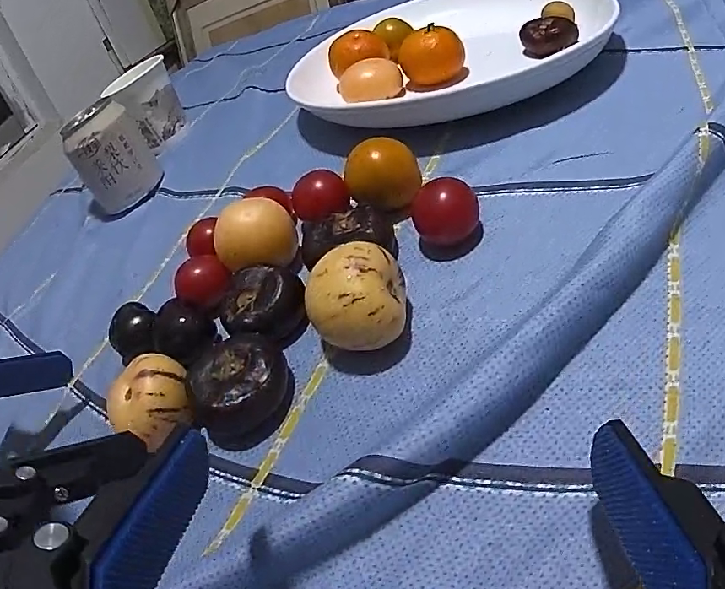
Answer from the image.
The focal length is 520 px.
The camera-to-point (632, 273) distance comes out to 173 mm.
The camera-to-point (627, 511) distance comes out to 88 mm.
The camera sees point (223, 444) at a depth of 199 mm.
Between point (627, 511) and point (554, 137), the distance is 224 mm.
